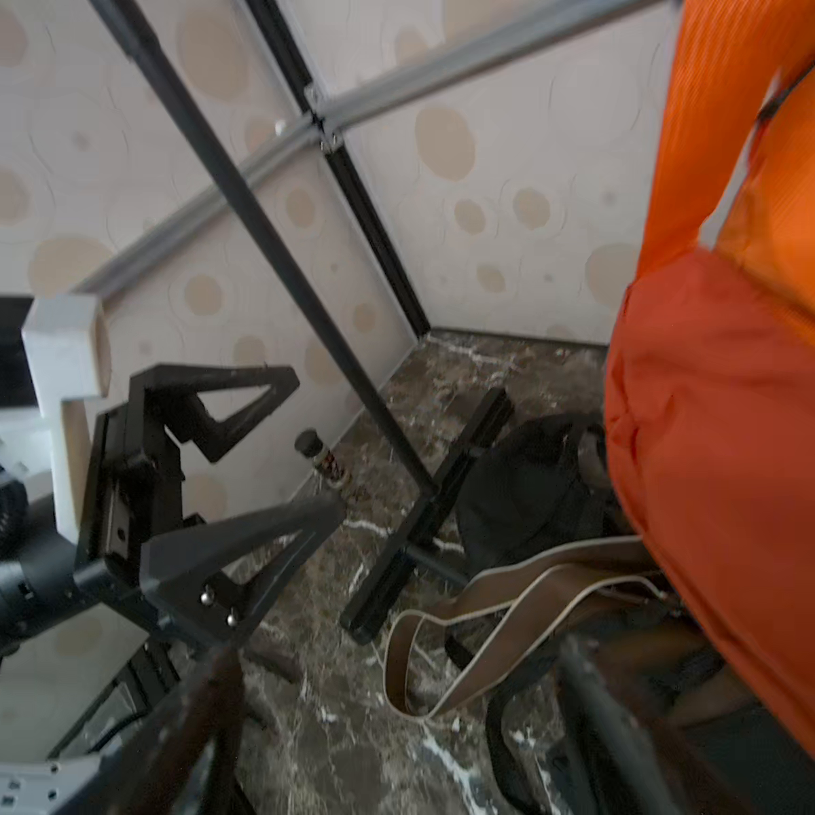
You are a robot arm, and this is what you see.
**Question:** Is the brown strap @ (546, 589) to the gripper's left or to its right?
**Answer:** right

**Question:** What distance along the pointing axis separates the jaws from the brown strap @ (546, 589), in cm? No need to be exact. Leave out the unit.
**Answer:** 24

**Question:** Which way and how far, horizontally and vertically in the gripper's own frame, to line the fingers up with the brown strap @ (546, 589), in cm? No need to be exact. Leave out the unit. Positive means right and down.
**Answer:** 13, 24

